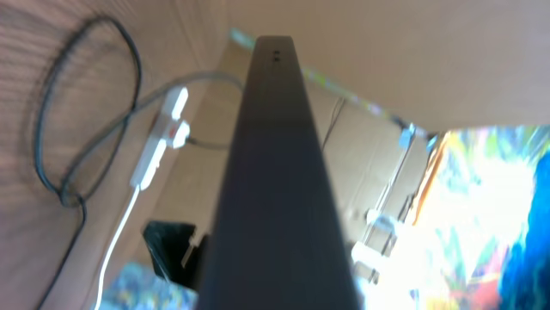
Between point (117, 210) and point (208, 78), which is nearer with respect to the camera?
point (117, 210)

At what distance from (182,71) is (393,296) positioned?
1.132 metres

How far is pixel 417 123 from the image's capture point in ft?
3.144

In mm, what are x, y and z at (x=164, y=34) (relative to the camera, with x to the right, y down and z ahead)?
(-155, -169, 386)

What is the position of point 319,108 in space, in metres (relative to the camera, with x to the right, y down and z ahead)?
(0.155, -0.169, 1.001)

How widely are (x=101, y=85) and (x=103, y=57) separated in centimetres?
3.2

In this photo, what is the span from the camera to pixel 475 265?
1.180m

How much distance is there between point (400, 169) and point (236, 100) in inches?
26.22

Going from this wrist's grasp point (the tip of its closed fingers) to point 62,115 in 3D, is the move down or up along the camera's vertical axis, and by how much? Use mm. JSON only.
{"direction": "up", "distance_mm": 69}

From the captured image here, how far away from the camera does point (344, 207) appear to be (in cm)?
104.3

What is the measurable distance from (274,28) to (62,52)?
61.0cm

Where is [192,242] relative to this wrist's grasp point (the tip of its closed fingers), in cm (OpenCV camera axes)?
(-9.8, 6.9, 23.6)

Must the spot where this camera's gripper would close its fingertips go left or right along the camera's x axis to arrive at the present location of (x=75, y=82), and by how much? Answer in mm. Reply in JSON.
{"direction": "left", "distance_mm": 175}

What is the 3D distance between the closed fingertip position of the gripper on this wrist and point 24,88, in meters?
0.216

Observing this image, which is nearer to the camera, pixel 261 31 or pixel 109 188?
pixel 109 188

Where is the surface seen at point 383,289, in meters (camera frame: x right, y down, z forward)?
(0.429, 0.533, 1.104)

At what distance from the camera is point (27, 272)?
30.3 cm

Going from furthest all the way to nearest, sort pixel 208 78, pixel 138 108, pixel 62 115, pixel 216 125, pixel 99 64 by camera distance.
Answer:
pixel 216 125, pixel 208 78, pixel 138 108, pixel 99 64, pixel 62 115

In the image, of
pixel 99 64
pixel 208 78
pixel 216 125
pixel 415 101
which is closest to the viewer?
pixel 99 64

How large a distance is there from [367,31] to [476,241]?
1.086 meters

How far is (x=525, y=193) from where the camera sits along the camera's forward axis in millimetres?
1200

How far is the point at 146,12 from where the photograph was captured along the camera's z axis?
1.026 feet

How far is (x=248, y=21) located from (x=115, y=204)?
1.880 feet

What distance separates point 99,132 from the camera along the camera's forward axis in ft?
1.065

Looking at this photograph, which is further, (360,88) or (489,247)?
(489,247)

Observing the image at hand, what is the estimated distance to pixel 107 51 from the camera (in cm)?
27.0

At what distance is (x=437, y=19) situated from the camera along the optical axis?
455mm
